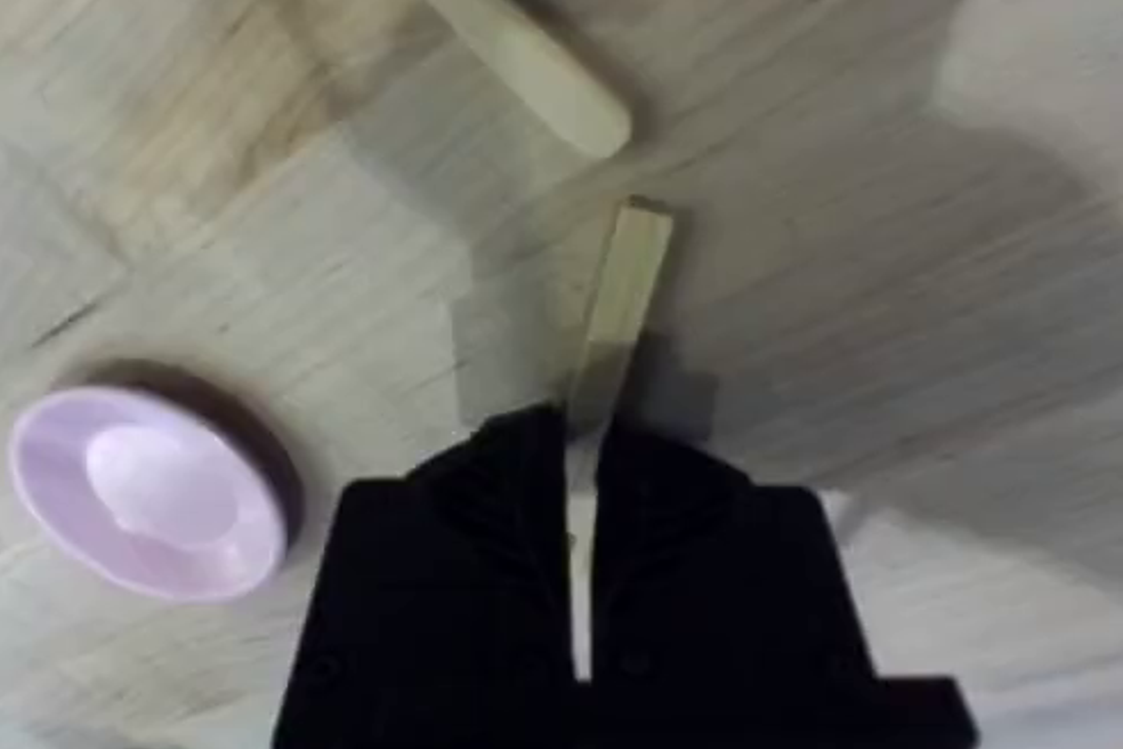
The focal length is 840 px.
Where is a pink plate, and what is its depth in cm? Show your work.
Location: (154, 489)
Opposite edges: (22, 415), (276, 574)
Span in pixels = √((276 - 22)² + (574 - 415)²) = 300 px
Actual span ≈ 7.8 cm
Depth = focal length · actual span / span in pixels = 840 · 7.8 / 300 = 21.8 cm
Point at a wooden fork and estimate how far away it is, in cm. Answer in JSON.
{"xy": [619, 307], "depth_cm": 19.3}
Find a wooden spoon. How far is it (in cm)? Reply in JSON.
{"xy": [519, 55], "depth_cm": 15.8}
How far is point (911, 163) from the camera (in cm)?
16.2
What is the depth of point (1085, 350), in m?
0.178
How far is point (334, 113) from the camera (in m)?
0.174
